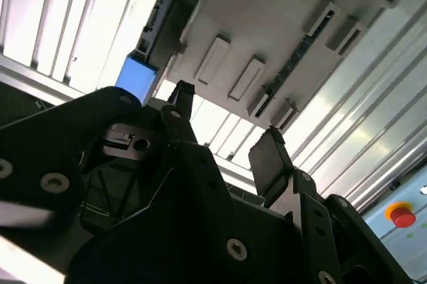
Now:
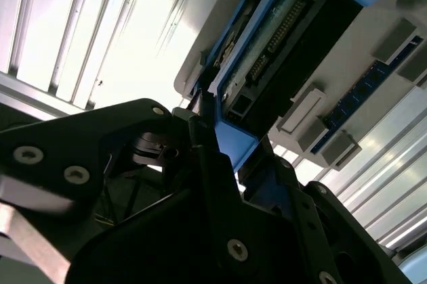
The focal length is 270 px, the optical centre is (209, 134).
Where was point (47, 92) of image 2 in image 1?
[29, 67]
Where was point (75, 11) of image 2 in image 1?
out of view
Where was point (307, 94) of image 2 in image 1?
[248, 65]
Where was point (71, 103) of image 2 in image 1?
[50, 76]
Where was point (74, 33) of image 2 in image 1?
[50, 15]
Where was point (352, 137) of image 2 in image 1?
[295, 104]
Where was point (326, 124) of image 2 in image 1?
[267, 91]
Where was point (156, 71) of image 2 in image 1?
[121, 47]
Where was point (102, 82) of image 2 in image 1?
[76, 58]
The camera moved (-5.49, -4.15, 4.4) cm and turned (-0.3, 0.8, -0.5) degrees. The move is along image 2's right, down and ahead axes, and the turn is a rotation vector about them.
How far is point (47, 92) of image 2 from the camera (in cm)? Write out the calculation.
Same point in image 1: (29, 67)
Lens distortion: small
Corrected for the turn = (29, 67) rotated by (0.3, -0.8, 0.5) degrees = (24, 63)
Disparity in y = 63 − 92 = -29 px
Pixels from centre = 63 − 134 = -71 px
Depth = (focal length × move down − pixels from centre × move ahead) / disparity = (270 × (-4.15) − (-71) × 4.4) / (-29) = (-1120.5 − (-312.4)) / (-29) = -808.1 / (-29) = 27.9 cm
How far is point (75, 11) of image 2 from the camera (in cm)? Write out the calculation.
Same point in image 1: out of view, so can't triangulate
Depth ≈ 24.1 cm
